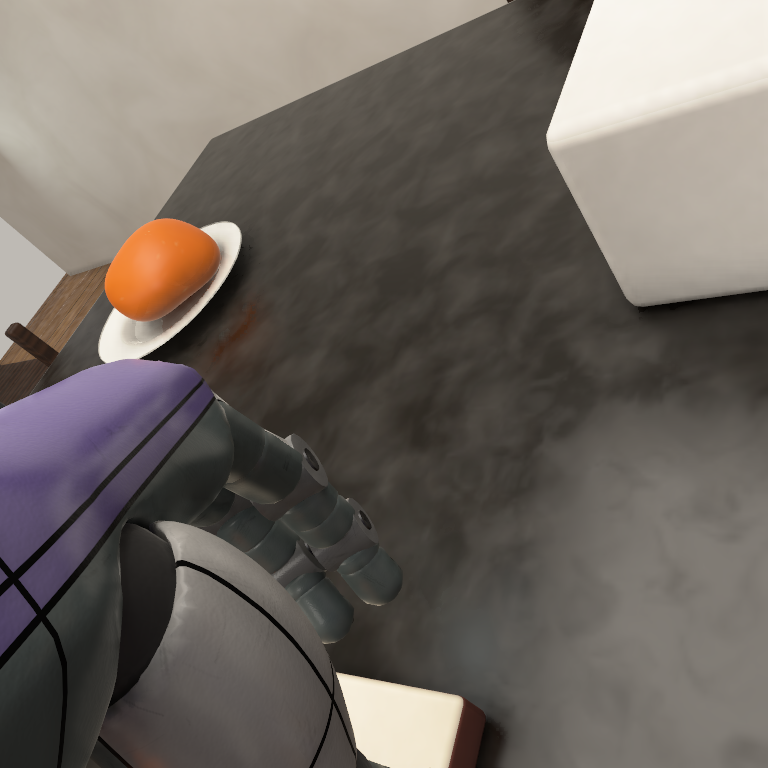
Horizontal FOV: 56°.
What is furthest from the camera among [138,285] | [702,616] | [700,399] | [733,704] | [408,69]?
[408,69]

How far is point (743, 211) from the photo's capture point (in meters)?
0.338

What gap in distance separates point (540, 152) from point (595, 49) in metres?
0.220

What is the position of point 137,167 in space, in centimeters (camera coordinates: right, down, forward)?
(-102.2, -89.8, 300.5)

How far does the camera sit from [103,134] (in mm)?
2906

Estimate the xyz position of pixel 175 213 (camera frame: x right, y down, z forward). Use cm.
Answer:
(-29.4, -24.0, 102.0)

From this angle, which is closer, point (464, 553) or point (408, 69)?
point (464, 553)

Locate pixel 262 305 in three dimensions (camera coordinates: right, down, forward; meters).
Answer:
(-0.117, -0.075, 0.695)

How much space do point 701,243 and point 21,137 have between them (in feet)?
11.108

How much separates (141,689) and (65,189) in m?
3.658

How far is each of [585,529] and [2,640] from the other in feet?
1.064

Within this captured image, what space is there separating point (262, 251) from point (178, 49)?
1.988 m

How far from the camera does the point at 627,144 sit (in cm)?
33.0

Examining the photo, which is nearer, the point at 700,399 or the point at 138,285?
the point at 700,399

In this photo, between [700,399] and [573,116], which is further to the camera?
[700,399]

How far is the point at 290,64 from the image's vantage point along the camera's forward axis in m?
2.308

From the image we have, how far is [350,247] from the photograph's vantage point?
0.667 meters

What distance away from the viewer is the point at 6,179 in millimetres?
3418

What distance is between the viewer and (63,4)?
2426 millimetres

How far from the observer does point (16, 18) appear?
8.370 ft

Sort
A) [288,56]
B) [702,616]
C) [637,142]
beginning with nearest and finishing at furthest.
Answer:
[702,616] < [637,142] < [288,56]

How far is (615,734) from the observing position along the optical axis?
290 mm

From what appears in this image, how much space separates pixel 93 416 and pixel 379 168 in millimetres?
676
